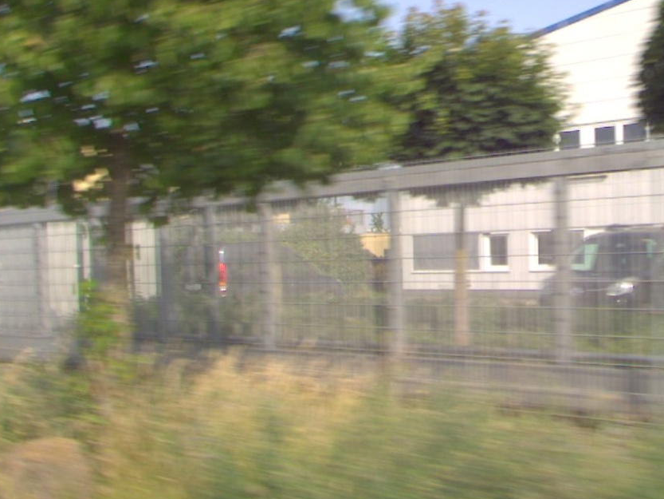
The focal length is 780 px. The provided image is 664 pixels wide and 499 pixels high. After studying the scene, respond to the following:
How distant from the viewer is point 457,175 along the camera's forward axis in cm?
673

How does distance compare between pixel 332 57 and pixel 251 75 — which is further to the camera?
pixel 332 57

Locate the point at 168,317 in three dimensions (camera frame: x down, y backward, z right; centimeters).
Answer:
(77, -973, -183)

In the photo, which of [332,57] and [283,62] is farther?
[332,57]

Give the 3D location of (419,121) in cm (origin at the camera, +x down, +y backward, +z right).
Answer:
(-129, -824, 93)

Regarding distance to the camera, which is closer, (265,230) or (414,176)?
(414,176)

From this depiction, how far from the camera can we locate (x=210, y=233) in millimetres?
8859

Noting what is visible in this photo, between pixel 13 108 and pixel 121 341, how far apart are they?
1493 mm

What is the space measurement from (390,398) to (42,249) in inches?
251

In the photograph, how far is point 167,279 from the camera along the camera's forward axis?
9.73m

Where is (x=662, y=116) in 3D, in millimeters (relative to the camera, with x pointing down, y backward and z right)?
(-1215, -6949, 3094)

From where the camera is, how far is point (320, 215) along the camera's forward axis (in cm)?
798

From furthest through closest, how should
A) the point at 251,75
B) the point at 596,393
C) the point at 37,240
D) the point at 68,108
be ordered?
the point at 37,240, the point at 596,393, the point at 68,108, the point at 251,75

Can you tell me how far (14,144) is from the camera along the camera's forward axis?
14.0 feet

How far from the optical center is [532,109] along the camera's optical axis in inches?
319

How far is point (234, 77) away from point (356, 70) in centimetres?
76

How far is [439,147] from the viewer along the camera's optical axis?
26.6 feet

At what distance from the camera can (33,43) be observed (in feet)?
13.0

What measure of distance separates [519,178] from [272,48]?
2824 millimetres

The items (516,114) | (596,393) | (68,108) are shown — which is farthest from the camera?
(516,114)

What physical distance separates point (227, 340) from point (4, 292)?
4919mm

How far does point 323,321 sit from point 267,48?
570 cm

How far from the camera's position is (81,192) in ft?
18.3
